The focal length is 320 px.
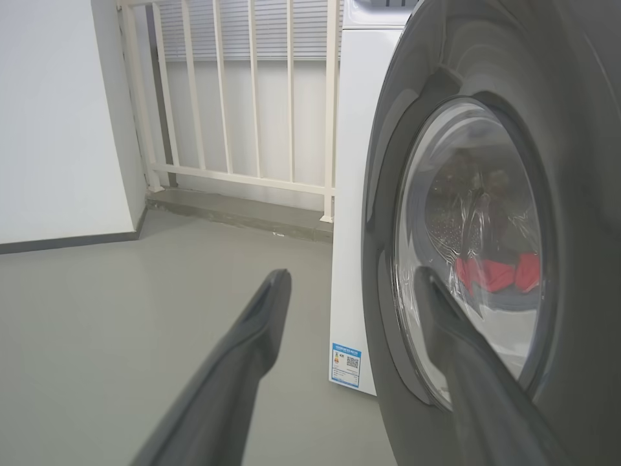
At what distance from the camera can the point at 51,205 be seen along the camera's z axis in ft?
4.63

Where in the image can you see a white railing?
[221, 97]

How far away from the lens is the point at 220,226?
162.8cm

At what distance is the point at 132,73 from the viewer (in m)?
1.49

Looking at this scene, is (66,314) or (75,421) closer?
(75,421)

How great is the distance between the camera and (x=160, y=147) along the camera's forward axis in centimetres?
165.3

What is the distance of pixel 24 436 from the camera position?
0.64 m

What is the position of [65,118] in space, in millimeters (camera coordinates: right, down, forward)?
(-950, -448, 1302)

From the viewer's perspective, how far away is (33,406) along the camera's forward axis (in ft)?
2.31

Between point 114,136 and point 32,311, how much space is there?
2.378ft

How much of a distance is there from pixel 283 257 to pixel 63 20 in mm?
1185

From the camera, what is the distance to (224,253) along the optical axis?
1352mm

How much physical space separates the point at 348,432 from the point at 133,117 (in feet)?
5.24

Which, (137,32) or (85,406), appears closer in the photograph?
(85,406)

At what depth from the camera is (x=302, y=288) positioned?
3.560 ft

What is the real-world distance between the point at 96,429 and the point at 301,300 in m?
0.57

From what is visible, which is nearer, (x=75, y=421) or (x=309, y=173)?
(x=75, y=421)

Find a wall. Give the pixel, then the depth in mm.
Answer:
[21, 116], 1266 mm

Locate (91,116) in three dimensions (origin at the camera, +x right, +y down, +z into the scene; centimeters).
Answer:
(-86.4, -46.1, 132.1)
